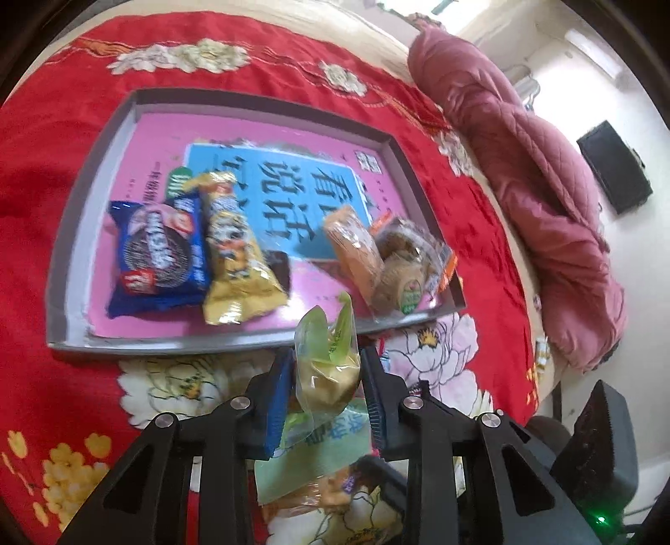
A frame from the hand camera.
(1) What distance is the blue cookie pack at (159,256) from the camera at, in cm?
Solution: Approximately 11.4 centimetres.
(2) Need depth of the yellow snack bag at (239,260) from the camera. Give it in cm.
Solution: Close to 12.0 centimetres.
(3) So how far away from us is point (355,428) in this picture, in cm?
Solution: 12.2 centimetres.
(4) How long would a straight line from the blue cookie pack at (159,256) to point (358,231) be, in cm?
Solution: approx 13.0 centimetres
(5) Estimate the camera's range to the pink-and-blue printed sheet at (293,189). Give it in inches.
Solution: About 8.0 inches.
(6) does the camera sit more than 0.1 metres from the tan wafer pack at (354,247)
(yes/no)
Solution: Yes.
